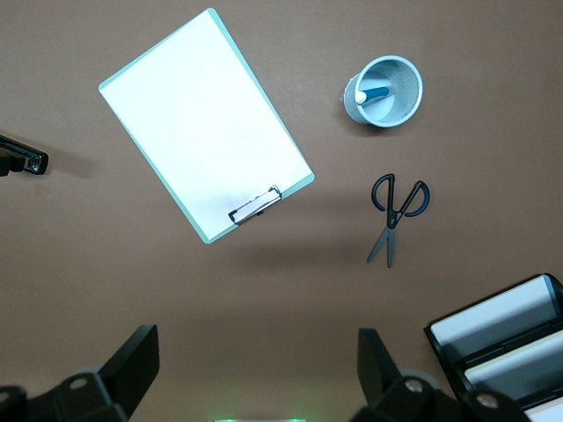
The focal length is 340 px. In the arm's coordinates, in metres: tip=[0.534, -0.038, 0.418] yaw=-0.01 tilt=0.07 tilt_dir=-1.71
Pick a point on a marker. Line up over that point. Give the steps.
Marker: pixel (377, 92)
Going straight down, the gripper lands at: (277, 201)
Error right in the image ≈ 0.143 m
Error up in the image ≈ 0.162 m
Image right, in the arm's axes = (cos(yaw), sin(yaw)) = (cos(-0.01), sin(-0.01)) = (1.000, -0.010)
Image up, in the arm's axes = (-sin(yaw), cos(yaw)) = (0.010, 1.000)
Move = error right × image right + error up × image up = 0.143 × (1.000, -0.010) + 0.162 × (0.010, 1.000) = (0.145, 0.161) m
Target = tip + move = (0.534, -0.038) + (0.145, 0.161) = (0.679, 0.123) m
Distance to move = √(0.145² + 0.161²) = 0.217 m
Already lined up (within 0.02 m)? 0.217 ≥ 0.02, so no
